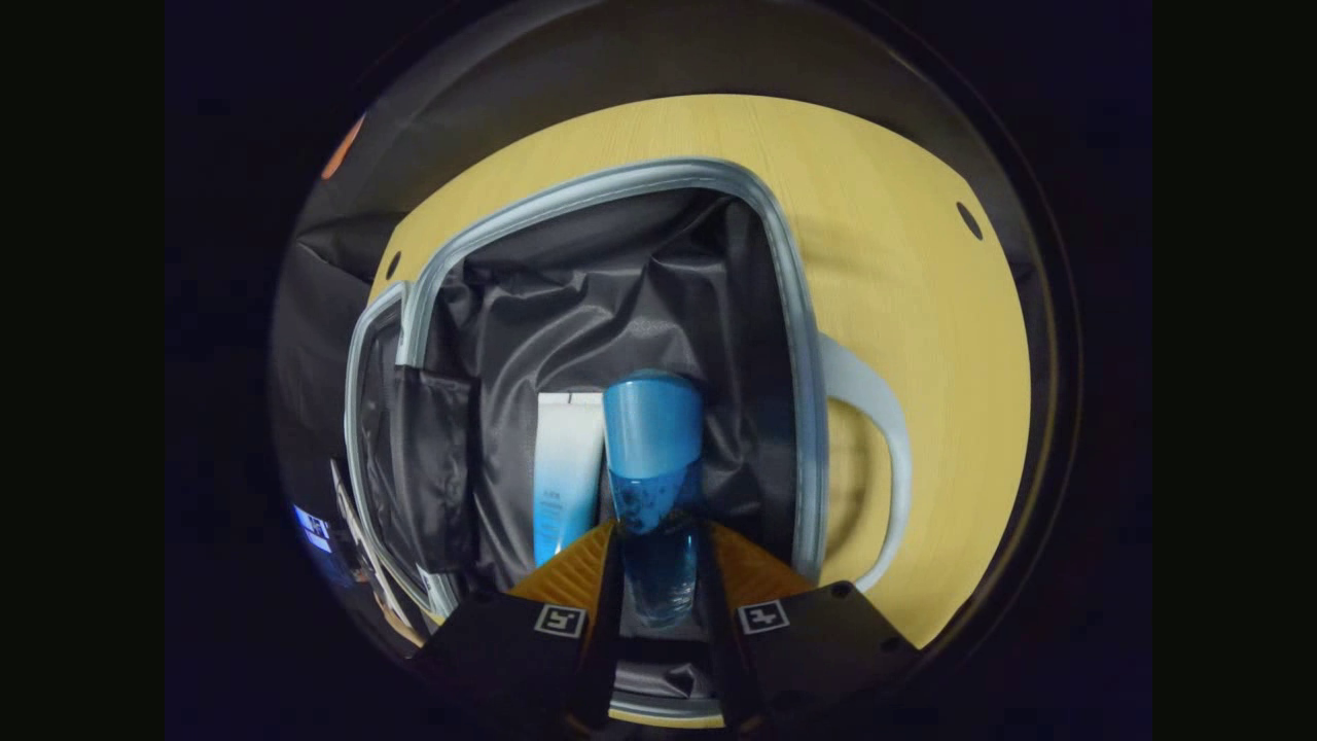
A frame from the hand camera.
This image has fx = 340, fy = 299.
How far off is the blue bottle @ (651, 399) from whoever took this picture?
12.2 cm.
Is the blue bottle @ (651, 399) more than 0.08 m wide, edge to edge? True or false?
False.
